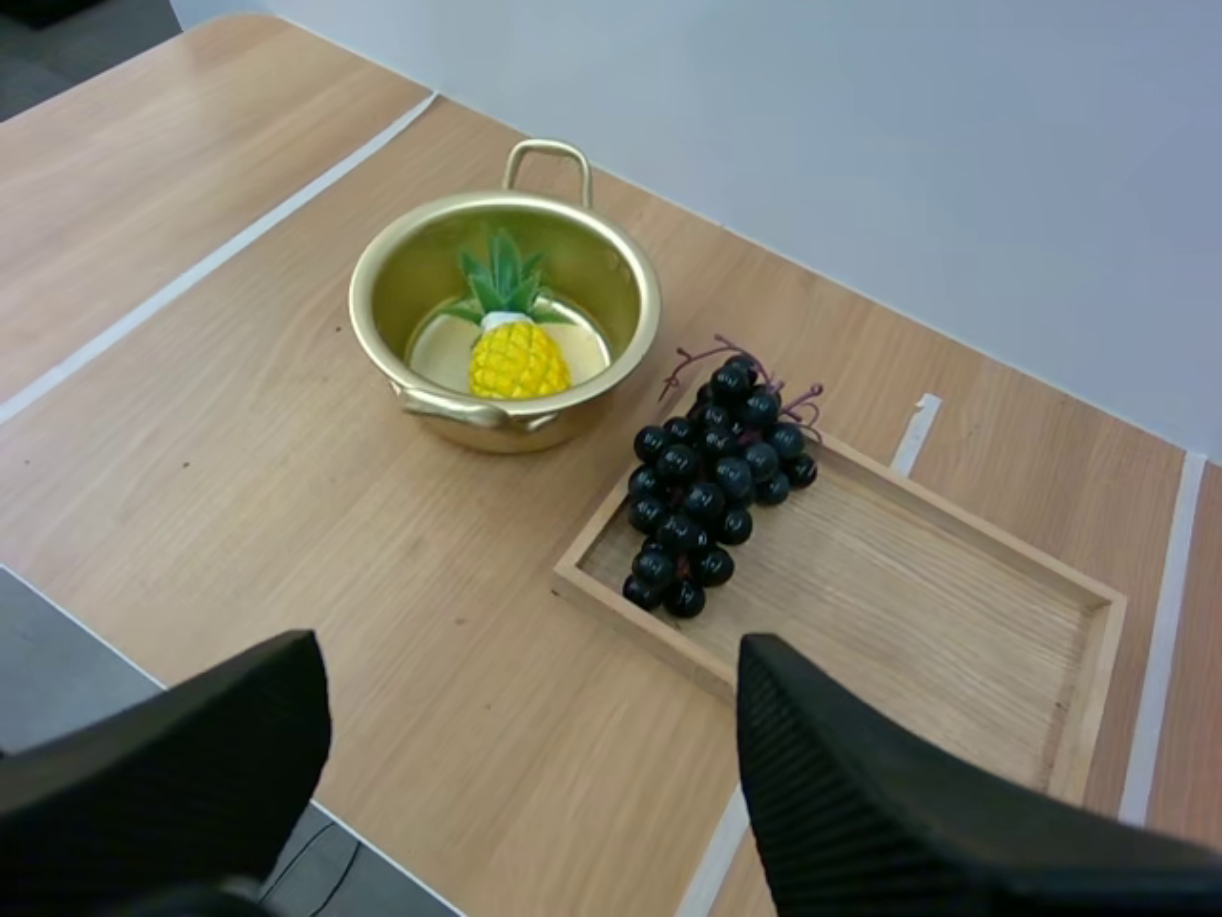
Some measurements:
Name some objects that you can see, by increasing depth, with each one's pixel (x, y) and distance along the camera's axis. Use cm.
black grape bunch: [695, 486]; 36.1 cm
wooden tray: [993, 650]; 38.3 cm
yellow toy pineapple: [512, 358]; 39.5 cm
gold metal pot: [398, 281]; 42.3 cm

